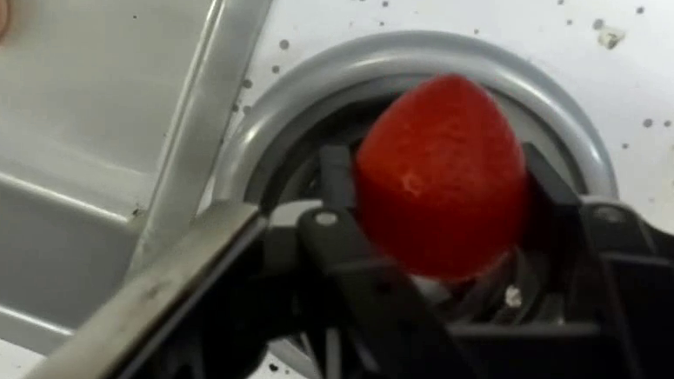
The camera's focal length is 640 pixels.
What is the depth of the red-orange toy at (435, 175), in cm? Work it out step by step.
True span ≈ 4.5 cm
Endpoints: (367, 133), (523, 230)
Span in pixels = √((523 - 367)² + (230 - 133)²) = 184 px
Depth = focal length × true span / span in pixels = 640 × 4.5 / 184 = 15.7 cm
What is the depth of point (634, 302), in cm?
9.4
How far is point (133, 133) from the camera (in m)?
0.298
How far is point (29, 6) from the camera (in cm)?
28.5
